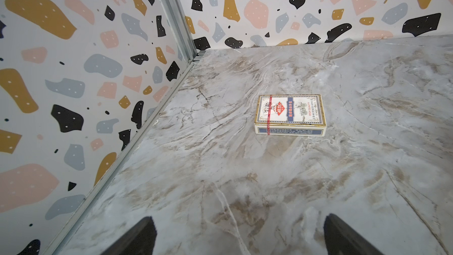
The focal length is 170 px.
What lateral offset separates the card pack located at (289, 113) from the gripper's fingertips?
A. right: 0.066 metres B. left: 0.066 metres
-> A. right: 0.066 metres
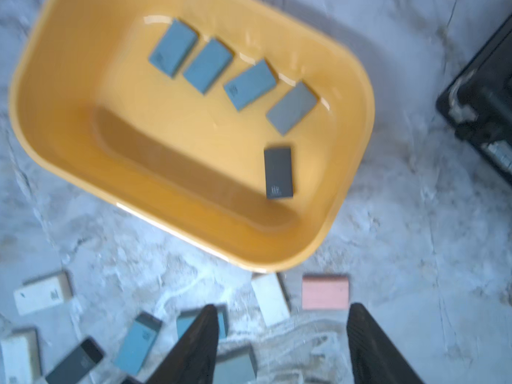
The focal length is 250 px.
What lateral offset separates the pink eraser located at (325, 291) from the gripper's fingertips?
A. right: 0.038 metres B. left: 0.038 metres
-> A. right: 0.038 metres
